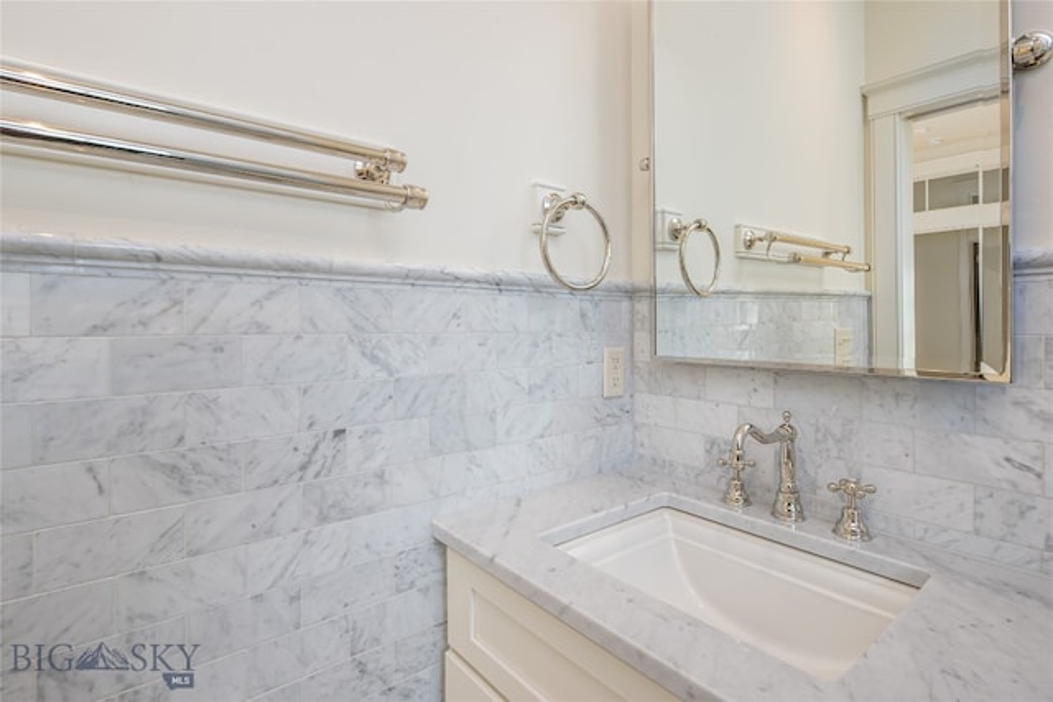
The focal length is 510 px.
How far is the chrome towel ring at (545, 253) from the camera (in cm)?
100.5
